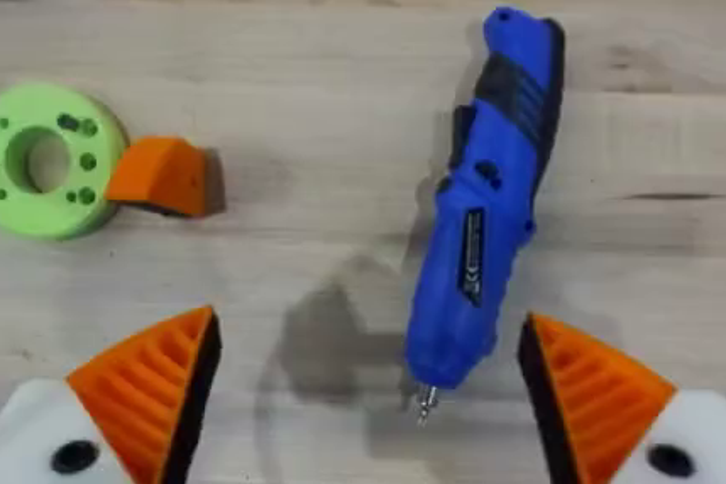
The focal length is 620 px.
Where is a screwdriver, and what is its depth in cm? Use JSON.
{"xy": [506, 124], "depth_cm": 31.8}
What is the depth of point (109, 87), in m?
0.363
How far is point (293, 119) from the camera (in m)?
0.359
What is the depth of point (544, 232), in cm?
35.5
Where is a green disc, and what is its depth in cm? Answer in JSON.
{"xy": [36, 112], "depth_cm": 34.4}
